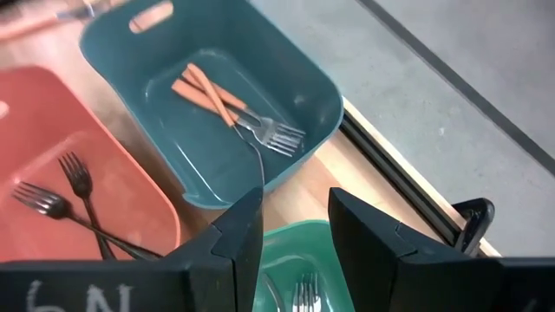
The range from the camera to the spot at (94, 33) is 12.4 in.
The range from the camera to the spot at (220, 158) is 15.0 in.
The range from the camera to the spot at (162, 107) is 15.9 in.
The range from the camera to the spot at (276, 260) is 13.1 in.
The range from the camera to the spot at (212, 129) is 15.6 in.
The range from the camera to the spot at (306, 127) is 14.8 in.
